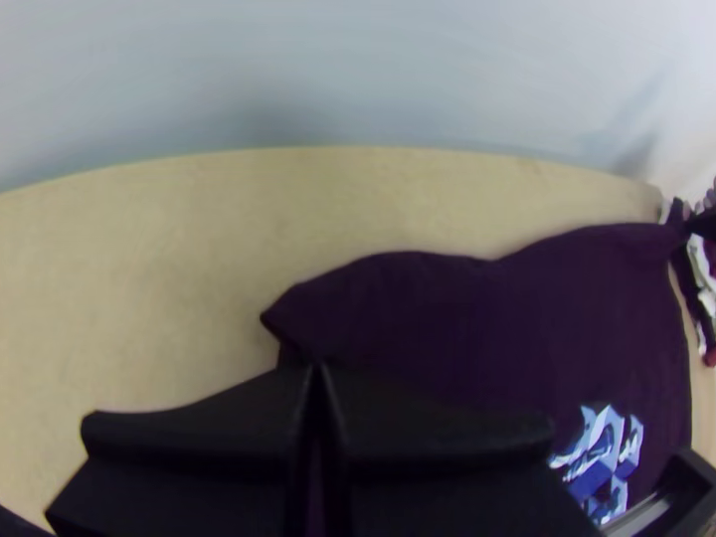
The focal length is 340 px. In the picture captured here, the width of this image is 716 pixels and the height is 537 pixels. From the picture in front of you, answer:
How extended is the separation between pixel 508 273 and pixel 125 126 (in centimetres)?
31.3

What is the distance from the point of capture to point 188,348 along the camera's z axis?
17.1cm

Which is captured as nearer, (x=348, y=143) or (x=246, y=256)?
(x=246, y=256)

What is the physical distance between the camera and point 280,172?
0.236 metres

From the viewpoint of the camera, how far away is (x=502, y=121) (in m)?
0.344

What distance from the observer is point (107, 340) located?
15.6 centimetres

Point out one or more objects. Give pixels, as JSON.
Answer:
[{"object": "dark cloth", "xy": [419, 307]}]

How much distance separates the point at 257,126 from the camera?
0.815 ft

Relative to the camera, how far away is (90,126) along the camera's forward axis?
17.5 centimetres

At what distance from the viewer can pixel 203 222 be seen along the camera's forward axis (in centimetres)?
20.3

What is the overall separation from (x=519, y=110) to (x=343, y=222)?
0.872 ft

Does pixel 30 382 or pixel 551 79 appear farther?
pixel 551 79

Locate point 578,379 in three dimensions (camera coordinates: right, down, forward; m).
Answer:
(0.194, 0.092, 0.242)

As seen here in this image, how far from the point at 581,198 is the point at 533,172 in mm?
93

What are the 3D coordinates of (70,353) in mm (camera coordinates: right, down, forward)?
(-166, 50, 143)

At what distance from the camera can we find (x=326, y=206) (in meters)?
0.236

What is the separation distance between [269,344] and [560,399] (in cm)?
22.8

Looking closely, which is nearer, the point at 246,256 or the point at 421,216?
the point at 246,256
